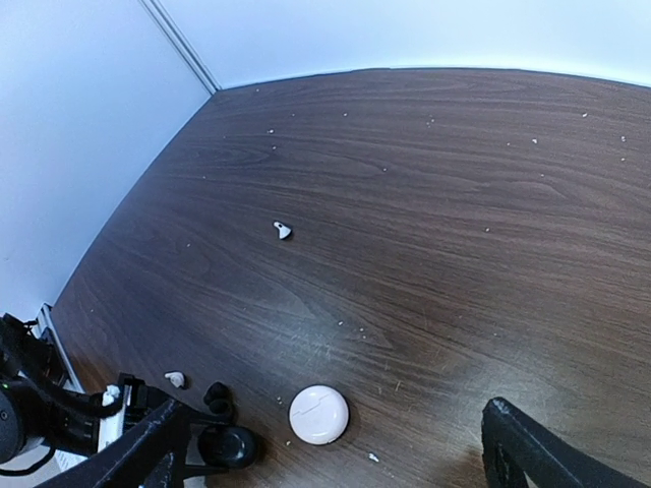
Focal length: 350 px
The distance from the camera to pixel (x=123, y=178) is 738mm.
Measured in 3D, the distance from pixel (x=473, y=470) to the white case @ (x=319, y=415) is 125mm.
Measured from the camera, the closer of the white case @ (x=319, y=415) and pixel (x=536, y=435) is pixel (x=536, y=435).
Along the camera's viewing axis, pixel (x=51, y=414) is 188mm out.
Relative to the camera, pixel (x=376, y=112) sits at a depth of 477mm.
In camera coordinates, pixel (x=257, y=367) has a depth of 317mm.
